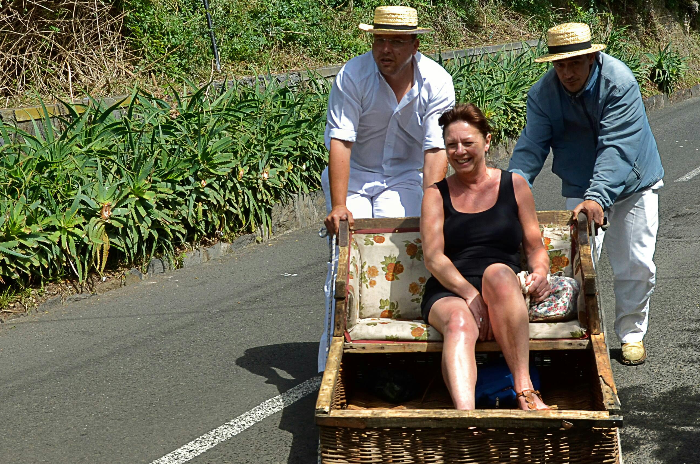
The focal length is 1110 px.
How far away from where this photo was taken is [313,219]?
37.1 feet

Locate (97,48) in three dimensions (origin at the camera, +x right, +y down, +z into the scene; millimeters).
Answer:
(-2973, -2158, 12981)

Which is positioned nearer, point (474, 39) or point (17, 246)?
point (17, 246)

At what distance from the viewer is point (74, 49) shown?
42.1 ft

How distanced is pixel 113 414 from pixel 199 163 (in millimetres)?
4249

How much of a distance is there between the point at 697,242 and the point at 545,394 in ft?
14.8

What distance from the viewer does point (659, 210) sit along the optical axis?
10.8 metres

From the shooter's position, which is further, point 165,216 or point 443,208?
point 165,216

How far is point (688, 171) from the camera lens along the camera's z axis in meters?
12.9

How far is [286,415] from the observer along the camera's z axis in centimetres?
565

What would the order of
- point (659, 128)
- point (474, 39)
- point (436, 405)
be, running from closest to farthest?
point (436, 405) < point (659, 128) < point (474, 39)

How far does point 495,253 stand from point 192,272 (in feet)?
14.7

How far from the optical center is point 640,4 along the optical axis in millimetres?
28231

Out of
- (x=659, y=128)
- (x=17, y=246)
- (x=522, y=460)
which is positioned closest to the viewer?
(x=522, y=460)

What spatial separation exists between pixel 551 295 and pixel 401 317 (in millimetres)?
818

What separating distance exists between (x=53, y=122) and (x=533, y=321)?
6.91 m

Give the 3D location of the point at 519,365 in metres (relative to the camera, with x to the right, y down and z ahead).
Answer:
(0.74, 0.58, 4.85)

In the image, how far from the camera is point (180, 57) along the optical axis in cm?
1362

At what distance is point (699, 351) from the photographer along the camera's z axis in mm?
6357

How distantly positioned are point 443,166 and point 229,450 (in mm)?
1787

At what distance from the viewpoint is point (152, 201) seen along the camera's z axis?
8956mm

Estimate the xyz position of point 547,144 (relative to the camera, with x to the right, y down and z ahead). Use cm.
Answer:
(107, -48, 603)
